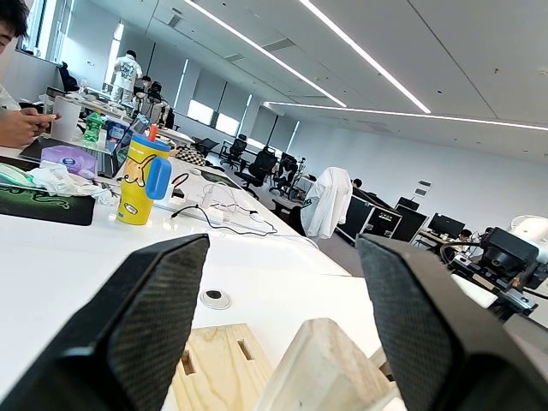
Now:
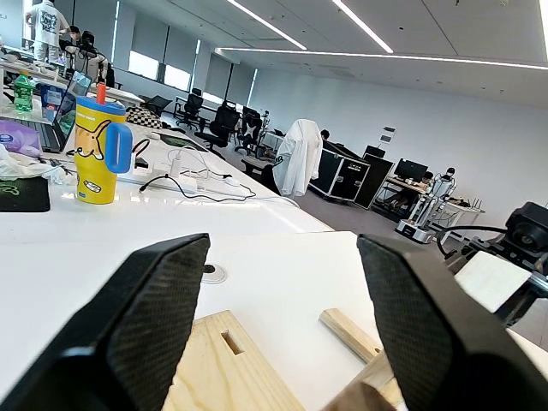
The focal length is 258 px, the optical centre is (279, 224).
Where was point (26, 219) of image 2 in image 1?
[69, 230]
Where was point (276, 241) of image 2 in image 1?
[287, 278]
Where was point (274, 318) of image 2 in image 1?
[269, 354]
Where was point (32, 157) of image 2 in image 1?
[87, 180]
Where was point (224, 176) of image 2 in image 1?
[251, 212]
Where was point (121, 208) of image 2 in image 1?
[152, 230]
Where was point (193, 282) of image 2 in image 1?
on the gripper
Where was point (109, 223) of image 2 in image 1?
[137, 241]
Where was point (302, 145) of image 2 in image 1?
[331, 191]
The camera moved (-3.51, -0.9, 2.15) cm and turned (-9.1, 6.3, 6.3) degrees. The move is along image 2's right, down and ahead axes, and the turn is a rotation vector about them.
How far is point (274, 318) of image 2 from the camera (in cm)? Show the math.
In image 1: (269, 354)
Lens distortion: small
Corrected for the turn = (269, 354) rotated by (9.1, -6.3, -6.3) degrees = (253, 309)
Disparity in x = 253 - 274 = -21 px
Pixels from centre = 253 - 279 = -26 px
Depth = (focal length * move right - pixels from centre * move ahead) / disparity = (258 * (-3.51) - (-26) * 2.15) / (-21) = (-905.58 - (-55.9)) / (-21) = -849.68 / (-21) = 40.5 cm
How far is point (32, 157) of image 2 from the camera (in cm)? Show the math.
In image 1: (87, 180)
Lens distortion: small
Corrected for the turn = (87, 180) rotated by (9.1, -6.3, -6.3) degrees = (24, 156)
Disparity in x = 24 - 32 = -8 px, too small to triangulate
Depth by eye: about 60.9 cm
